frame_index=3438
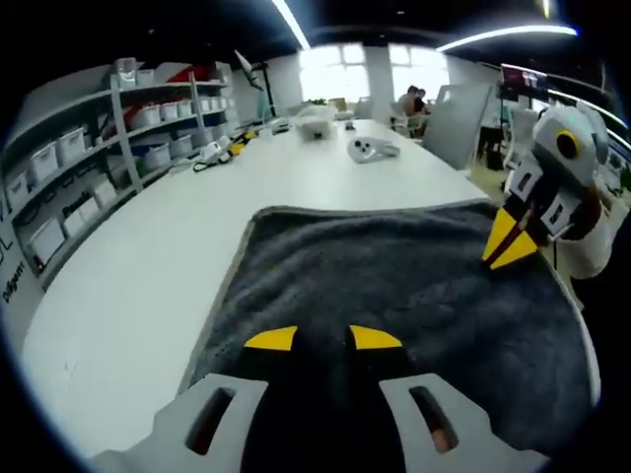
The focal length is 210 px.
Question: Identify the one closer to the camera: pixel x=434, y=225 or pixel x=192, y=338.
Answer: Pixel x=192, y=338, by the look of it.

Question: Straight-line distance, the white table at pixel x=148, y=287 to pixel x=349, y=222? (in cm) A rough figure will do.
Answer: 25 centimetres or so.

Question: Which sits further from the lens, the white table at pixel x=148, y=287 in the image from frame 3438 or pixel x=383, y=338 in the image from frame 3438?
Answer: That would be the white table at pixel x=148, y=287 in the image from frame 3438.

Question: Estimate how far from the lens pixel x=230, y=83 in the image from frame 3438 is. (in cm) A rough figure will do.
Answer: It's 336 centimetres away.

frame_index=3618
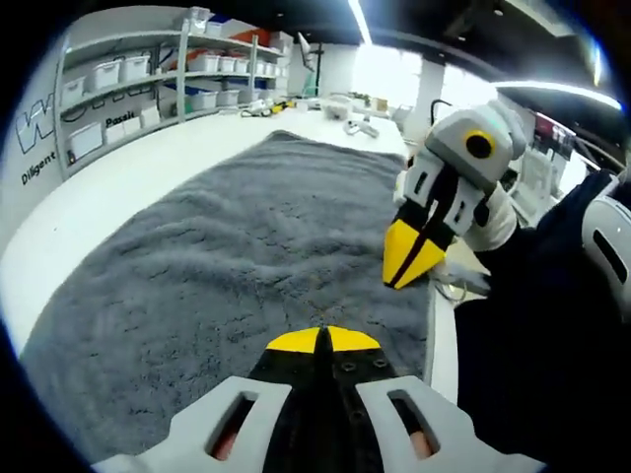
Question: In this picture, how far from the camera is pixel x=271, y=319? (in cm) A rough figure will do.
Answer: Around 12 centimetres.

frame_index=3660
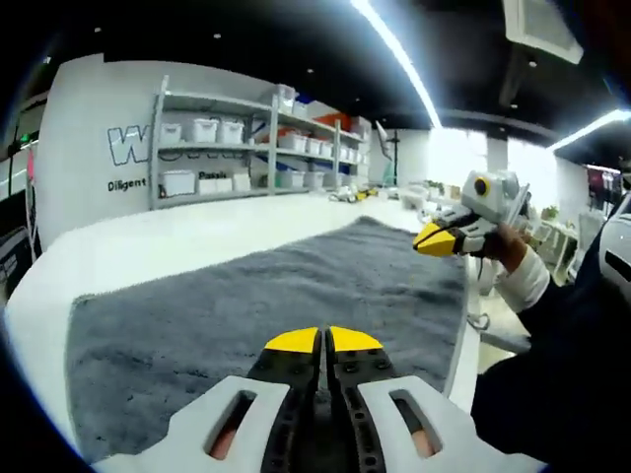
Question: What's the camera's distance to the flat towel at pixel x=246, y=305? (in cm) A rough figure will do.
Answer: The depth is 21 centimetres.

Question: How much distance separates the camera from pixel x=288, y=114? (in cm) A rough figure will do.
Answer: Pixel x=288, y=114 sits about 260 centimetres away.

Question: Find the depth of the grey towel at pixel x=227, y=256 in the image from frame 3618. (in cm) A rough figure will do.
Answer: Maybe 15 centimetres.

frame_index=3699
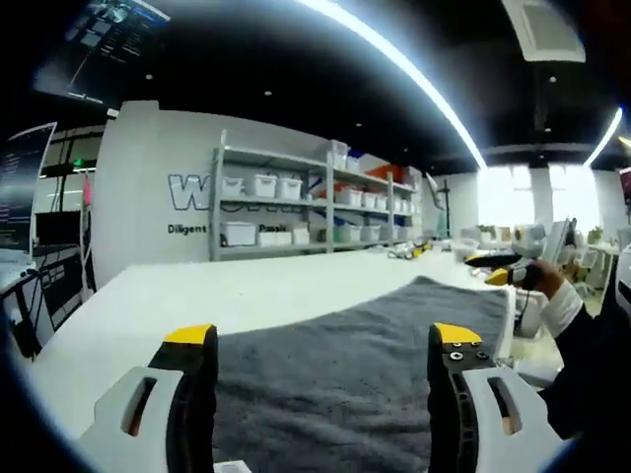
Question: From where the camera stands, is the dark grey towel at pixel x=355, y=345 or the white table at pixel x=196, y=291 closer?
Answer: The dark grey towel is closer to the camera.

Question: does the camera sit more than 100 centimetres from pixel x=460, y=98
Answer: Yes.

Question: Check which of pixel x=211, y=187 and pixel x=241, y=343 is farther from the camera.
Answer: Pixel x=211, y=187 is further away.

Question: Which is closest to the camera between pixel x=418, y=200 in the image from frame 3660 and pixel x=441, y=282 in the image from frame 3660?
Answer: Closer: pixel x=441, y=282 in the image from frame 3660

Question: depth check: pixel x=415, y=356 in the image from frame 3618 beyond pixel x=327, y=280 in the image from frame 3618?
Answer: No.

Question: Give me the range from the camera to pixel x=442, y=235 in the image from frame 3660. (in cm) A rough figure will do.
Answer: The camera is 23 centimetres from pixel x=442, y=235 in the image from frame 3660.

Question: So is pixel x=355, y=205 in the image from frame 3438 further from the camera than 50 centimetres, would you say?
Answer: No.

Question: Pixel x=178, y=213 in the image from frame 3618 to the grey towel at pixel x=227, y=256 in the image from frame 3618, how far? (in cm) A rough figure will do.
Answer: Close to 10 centimetres.

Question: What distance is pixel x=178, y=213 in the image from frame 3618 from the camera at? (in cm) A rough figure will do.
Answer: It's 19 centimetres away.

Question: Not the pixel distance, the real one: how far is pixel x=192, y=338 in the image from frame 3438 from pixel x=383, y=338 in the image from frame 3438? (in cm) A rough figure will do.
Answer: My estimate is 15 centimetres.

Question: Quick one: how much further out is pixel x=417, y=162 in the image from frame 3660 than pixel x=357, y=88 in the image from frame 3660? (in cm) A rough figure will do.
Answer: Around 169 centimetres, I think.

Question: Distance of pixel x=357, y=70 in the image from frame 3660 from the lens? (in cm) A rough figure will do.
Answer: That's 273 centimetres.

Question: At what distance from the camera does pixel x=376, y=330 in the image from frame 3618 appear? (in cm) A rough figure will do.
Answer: The depth is 12 centimetres.

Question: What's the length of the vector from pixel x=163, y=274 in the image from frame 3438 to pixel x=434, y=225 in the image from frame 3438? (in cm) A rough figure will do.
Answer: ~32 centimetres

